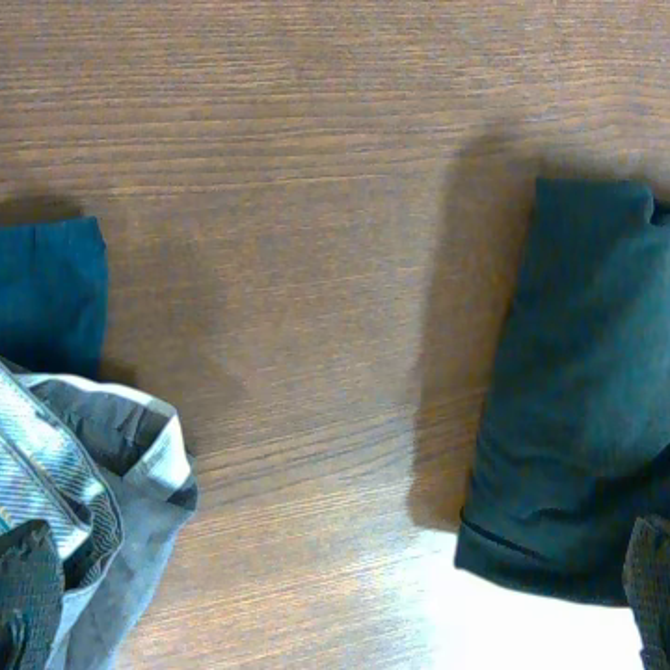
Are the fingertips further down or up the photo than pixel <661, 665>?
up
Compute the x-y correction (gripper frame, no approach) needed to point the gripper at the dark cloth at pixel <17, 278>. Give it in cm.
left: 15.0 cm; down: 2.5 cm
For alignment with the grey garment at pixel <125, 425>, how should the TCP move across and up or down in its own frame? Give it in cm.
left: 10.7 cm; down: 9.5 cm
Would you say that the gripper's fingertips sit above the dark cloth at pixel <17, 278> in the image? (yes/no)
no
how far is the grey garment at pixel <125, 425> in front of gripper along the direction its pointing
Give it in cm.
17.2 cm
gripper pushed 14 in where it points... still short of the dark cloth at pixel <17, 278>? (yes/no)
no
